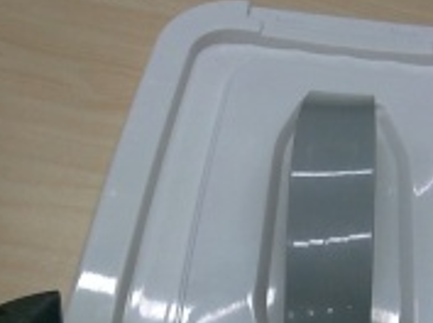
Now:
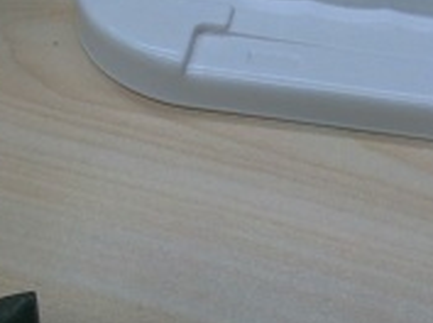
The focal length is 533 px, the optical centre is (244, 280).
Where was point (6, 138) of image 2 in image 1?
out of view
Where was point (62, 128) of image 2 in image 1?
out of view
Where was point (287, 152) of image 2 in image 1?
out of view
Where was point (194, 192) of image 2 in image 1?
out of view
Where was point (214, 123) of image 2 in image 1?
out of view
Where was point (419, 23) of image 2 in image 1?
out of view
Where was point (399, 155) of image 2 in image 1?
out of view
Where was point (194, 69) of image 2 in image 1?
out of view
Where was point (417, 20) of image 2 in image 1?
out of view
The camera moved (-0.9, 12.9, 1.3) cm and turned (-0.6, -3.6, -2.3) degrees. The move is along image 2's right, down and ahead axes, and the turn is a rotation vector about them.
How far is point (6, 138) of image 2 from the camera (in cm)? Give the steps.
Match in image 1: out of view, so can't triangulate
Depth by eye: about 12.9 cm
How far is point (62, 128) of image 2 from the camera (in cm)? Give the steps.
Match in image 1: out of view, so can't triangulate
Depth by eye: about 13.0 cm
